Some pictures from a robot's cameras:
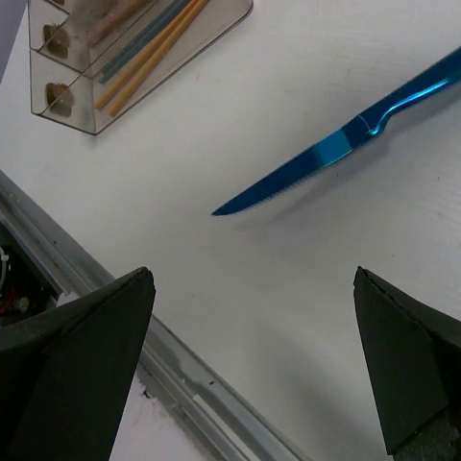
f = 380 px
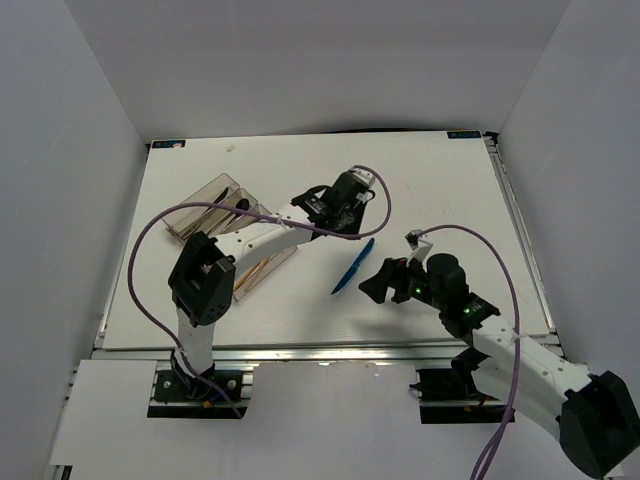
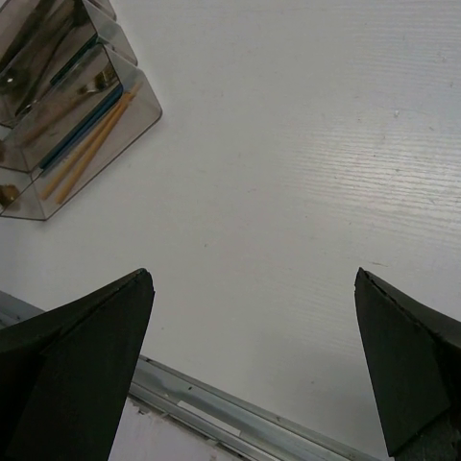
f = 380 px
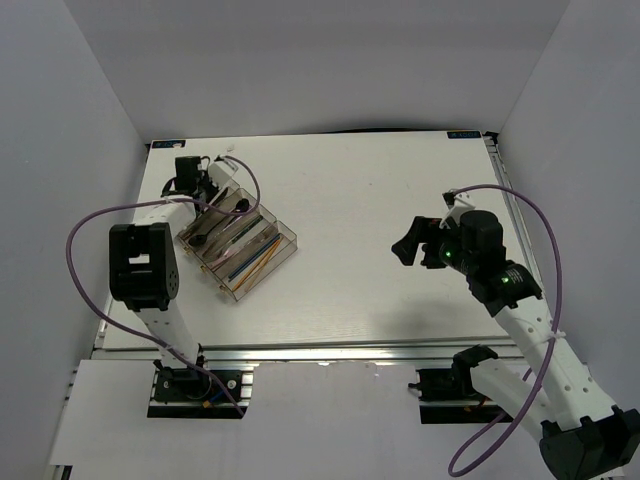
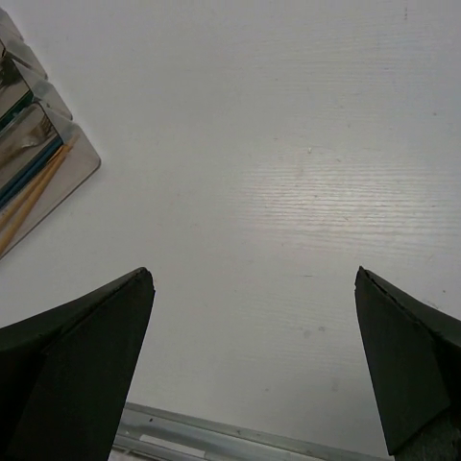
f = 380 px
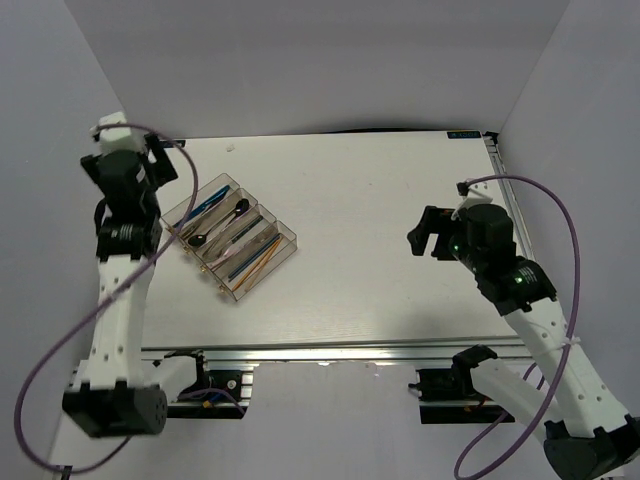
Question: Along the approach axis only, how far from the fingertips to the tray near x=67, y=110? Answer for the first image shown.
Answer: 267 millimeters

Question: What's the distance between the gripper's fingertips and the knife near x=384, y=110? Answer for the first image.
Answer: 136 millimeters

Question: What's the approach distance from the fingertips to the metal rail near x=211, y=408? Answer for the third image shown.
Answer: 21 millimeters

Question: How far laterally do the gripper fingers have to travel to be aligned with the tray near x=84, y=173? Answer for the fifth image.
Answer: 222 millimeters left

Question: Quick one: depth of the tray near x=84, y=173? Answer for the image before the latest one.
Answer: 459 millimeters

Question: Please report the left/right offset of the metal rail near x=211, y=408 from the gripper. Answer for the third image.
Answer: 51 millimeters left

